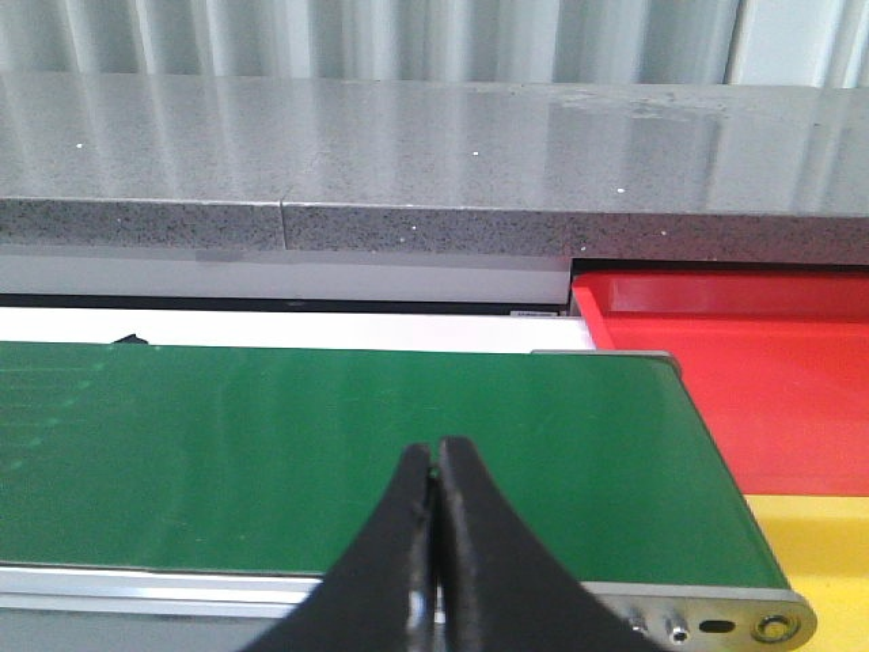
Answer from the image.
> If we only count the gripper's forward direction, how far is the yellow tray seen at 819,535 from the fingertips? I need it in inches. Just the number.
6.2
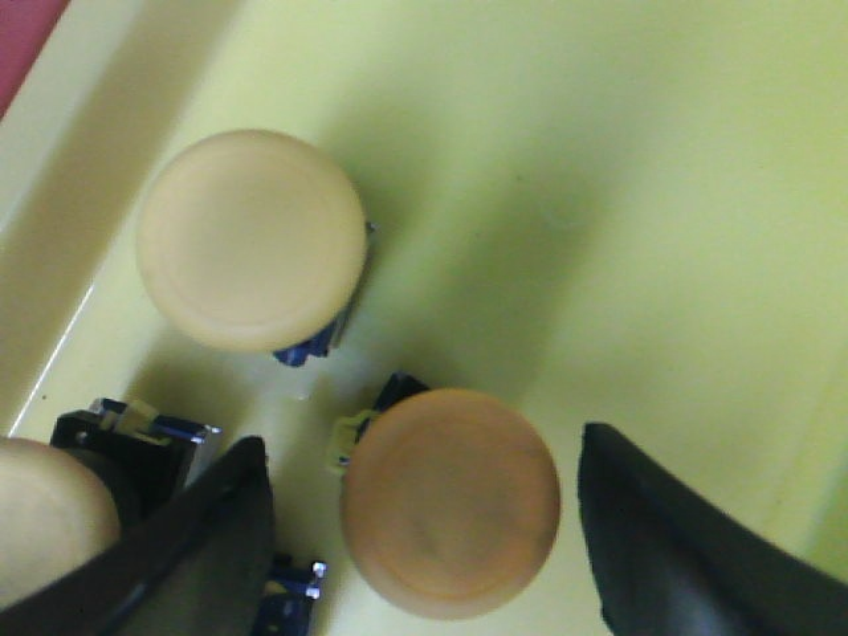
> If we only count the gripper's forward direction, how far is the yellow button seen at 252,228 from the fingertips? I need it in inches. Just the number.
0.4
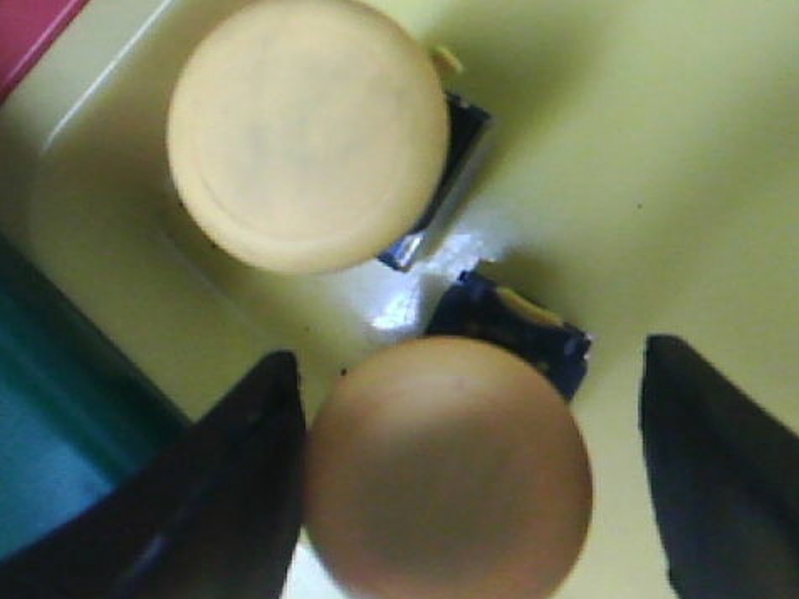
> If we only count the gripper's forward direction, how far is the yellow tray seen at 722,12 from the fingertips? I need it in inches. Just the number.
3.4
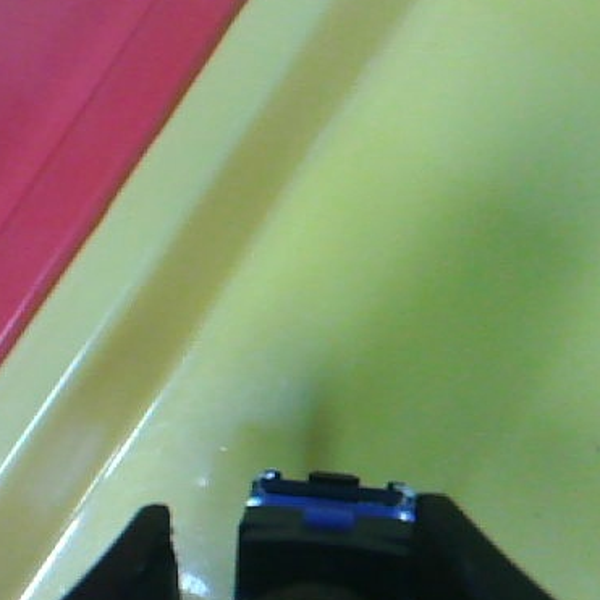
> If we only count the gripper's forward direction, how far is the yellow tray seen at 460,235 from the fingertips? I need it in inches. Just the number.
3.4
